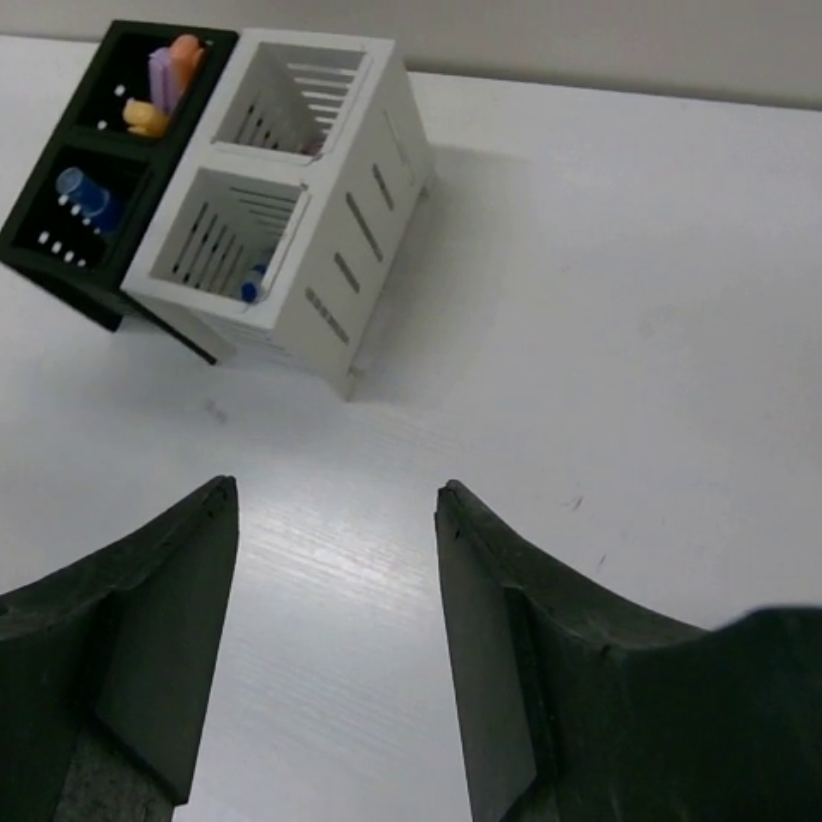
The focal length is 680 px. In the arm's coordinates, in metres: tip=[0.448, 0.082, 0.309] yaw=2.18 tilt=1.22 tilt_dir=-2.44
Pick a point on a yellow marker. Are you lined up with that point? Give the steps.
Yellow marker: at (146, 120)
Where the gripper would land, going straight down: (481, 589)
Error right in the picture ≈ -0.173 m
Error up in the picture ≈ 0.273 m
Picture right, in the arm's axes = (cos(yaw), sin(yaw)) = (cos(2.18), sin(2.18)) = (-0.572, 0.820)
Picture up, in the arm's axes = (-sin(yaw), cos(yaw)) = (-0.820, -0.572)
Move = error right × picture right + error up × picture up = -0.173 × (-0.572, 0.820) + 0.273 × (-0.820, -0.572) = (-0.125, -0.298) m
New position = tip + move = (0.448, 0.082) + (-0.125, -0.298) = (0.323, -0.216) m
Distance to move = √((-0.125)² + (-0.298)²) = 0.323 m
Lined up (within 0.02 m)? 0.323 ≥ 0.02, so no
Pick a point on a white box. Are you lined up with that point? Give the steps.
White box: at (302, 175)
Where the gripper would land, going straight down: (481, 589)
Error right in the picture ≈ -0.071 m
Error up in the picture ≈ 0.216 m
Picture right, in the arm's axes = (cos(yaw), sin(yaw)) = (cos(2.18), sin(2.18)) = (-0.572, 0.820)
Picture up, in the arm's axes = (-sin(yaw), cos(yaw)) = (-0.820, -0.572)
Move = error right × picture right + error up × picture up = -0.071 × (-0.572, 0.820) + 0.216 × (-0.820, -0.572) = (-0.137, -0.182) m
New position = tip + move = (0.448, 0.082) + (-0.137, -0.182) = (0.311, -0.100) m
Distance to move = √((-0.137)² + (-0.182)²) = 0.228 m
Lined up (within 0.02 m)? 0.228 ≥ 0.02, so no
